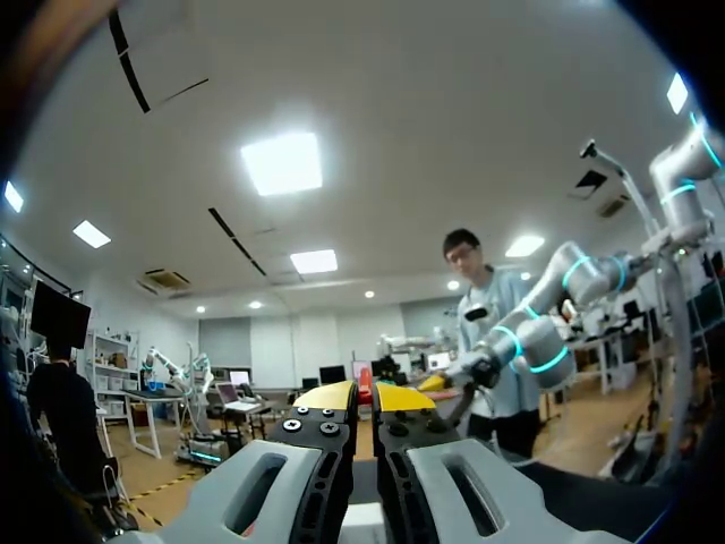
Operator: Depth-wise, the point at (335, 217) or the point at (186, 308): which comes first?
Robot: Should be the point at (335, 217).
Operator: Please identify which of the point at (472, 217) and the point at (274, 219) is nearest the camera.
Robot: The point at (274, 219) sits closer.
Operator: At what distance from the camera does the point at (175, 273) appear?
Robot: Approximately 2.88 metres.
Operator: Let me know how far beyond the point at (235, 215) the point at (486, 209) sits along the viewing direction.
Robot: 0.48 metres, approximately.
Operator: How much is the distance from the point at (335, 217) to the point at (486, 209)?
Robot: I get 1.83 metres.
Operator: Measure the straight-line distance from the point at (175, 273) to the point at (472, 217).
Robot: I get 4.43 metres.
